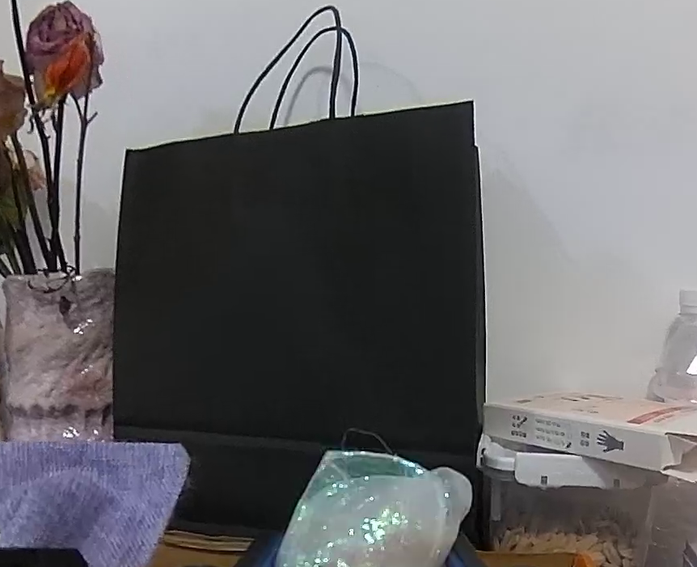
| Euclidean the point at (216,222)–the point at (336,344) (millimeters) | 115 |
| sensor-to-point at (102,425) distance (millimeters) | 415 |
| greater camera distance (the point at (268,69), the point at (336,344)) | point at (268,69) |
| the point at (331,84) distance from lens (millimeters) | 485 |
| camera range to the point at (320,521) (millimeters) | 125 |
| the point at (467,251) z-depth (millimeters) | 326 |
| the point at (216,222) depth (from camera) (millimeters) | 387 |
